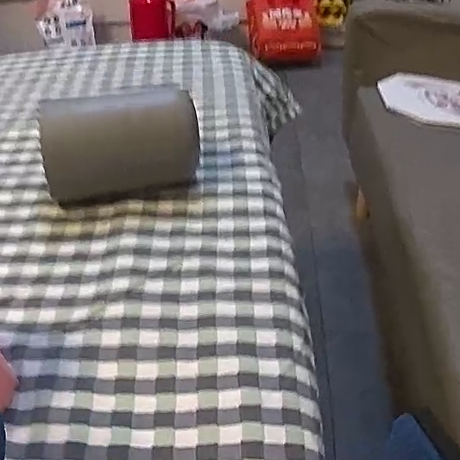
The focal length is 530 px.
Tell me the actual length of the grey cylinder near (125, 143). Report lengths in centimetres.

Approximately 10.1 cm

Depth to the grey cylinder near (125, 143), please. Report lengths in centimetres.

Approximately 32.8 cm

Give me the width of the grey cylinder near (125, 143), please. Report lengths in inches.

Approximately 2.6 in

